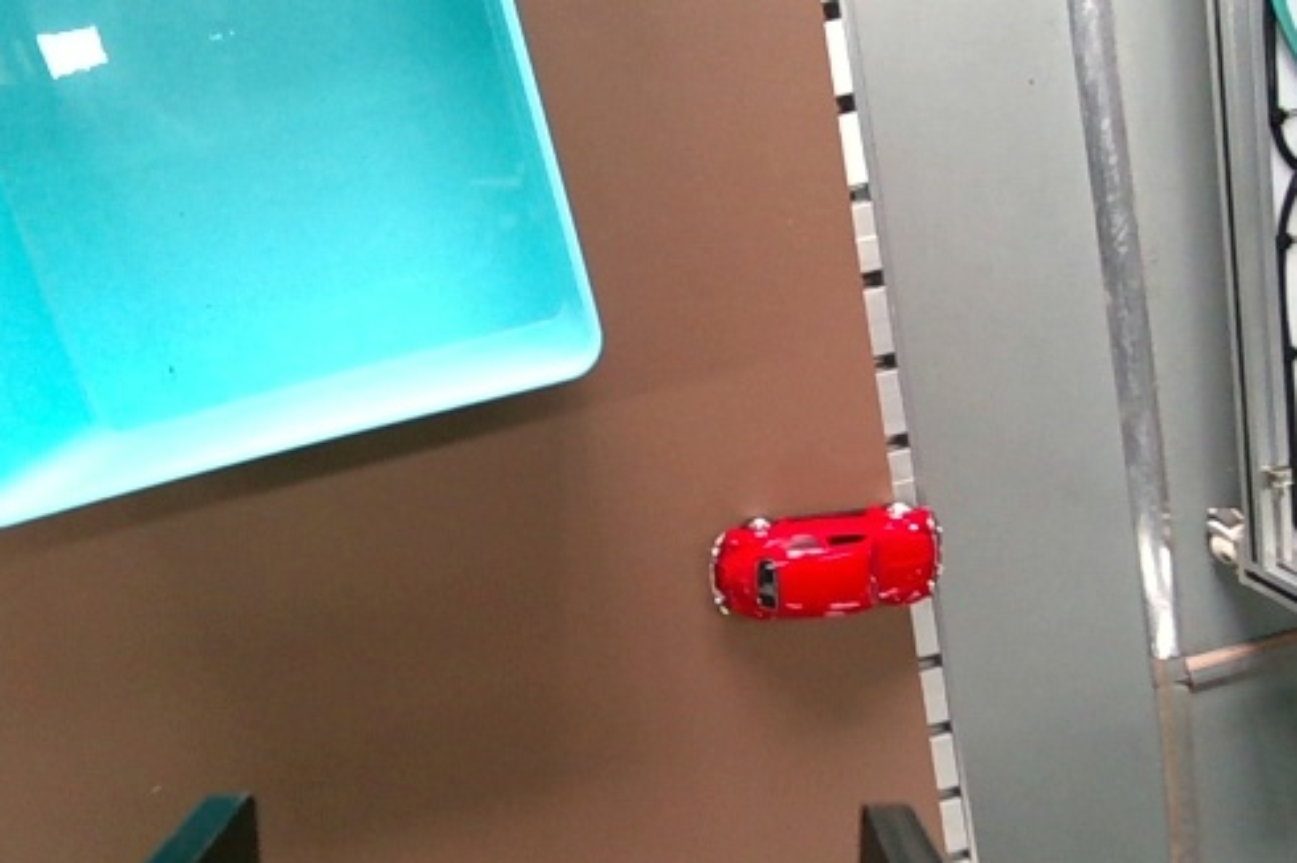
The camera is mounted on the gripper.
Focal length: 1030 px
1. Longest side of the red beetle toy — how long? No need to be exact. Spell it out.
Eleven centimetres.
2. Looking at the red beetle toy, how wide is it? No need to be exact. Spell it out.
Five centimetres.
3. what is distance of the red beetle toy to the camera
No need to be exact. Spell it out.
Forty-seven centimetres.
